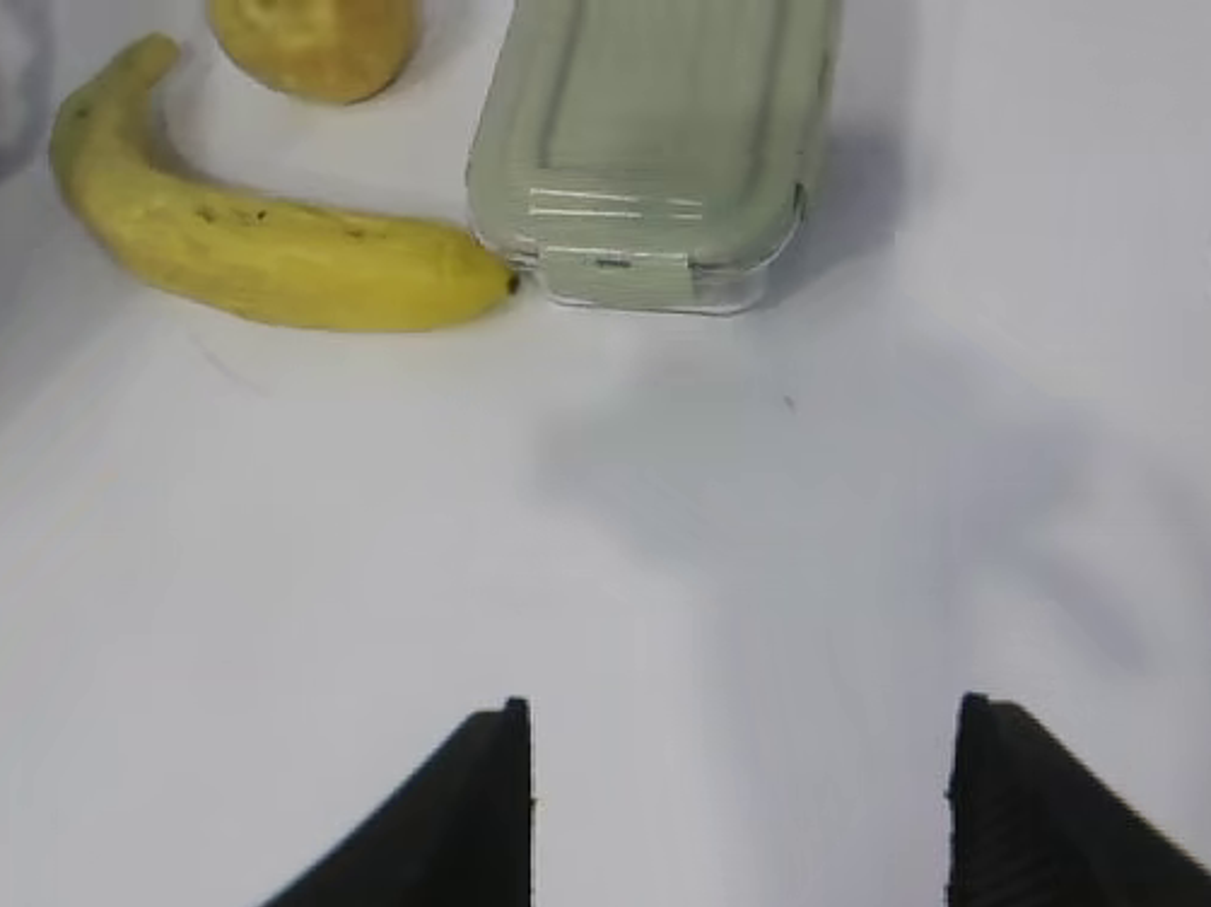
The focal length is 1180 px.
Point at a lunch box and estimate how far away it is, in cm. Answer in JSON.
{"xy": [659, 136], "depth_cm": 35.2}
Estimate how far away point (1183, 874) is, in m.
0.087
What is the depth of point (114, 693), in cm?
36.1
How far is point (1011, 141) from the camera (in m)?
0.406
